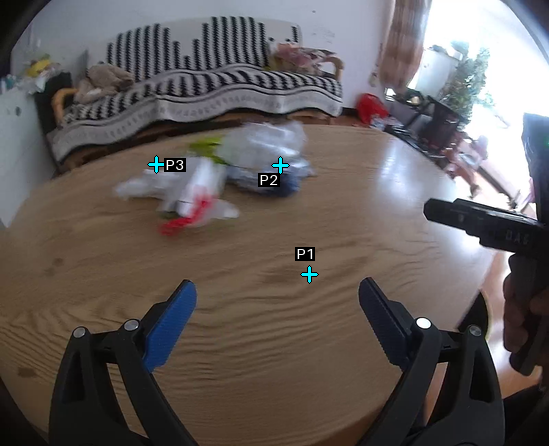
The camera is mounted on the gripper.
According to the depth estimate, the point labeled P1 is 22 cm from the camera.
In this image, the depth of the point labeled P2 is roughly 31 cm.
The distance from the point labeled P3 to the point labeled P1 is 32 cm.
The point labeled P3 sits 33 cm from the camera.
